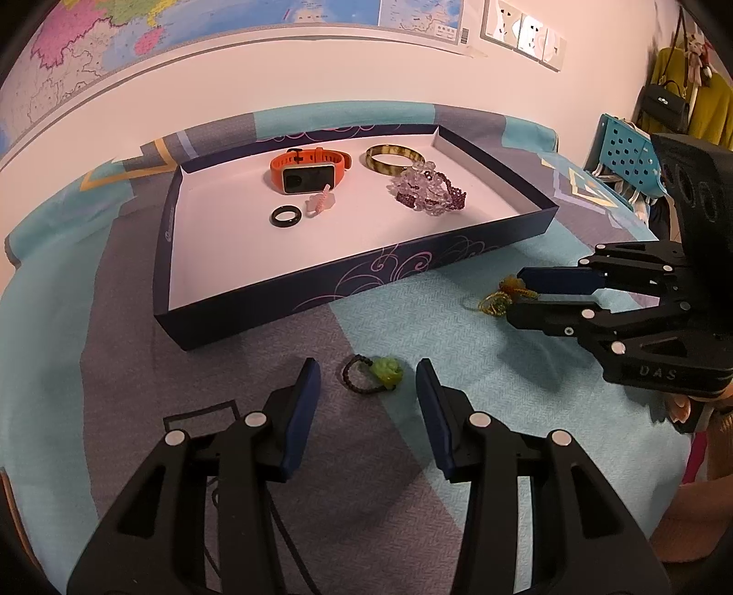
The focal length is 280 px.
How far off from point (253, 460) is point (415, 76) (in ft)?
1.452

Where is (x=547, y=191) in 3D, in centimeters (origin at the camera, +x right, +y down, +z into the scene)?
(22.5, -13.1, 28.2)

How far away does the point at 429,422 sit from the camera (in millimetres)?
91

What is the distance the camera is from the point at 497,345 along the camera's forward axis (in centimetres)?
14.3

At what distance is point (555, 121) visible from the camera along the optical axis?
456mm

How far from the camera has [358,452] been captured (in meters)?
0.105

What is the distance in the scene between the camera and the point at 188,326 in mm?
113

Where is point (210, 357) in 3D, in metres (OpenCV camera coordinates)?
(-0.079, 0.031, 0.124)

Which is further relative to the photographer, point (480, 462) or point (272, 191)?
point (272, 191)

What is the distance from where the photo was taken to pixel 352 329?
0.144 meters

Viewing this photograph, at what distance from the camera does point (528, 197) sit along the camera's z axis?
22.3cm

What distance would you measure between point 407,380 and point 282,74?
1.126ft

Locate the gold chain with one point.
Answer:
[494, 303]

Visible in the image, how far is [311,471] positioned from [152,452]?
65mm

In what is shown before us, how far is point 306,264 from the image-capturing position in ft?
0.547

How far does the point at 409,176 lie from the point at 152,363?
0.758ft

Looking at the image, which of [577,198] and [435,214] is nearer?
[435,214]

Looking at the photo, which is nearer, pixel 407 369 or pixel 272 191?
pixel 407 369
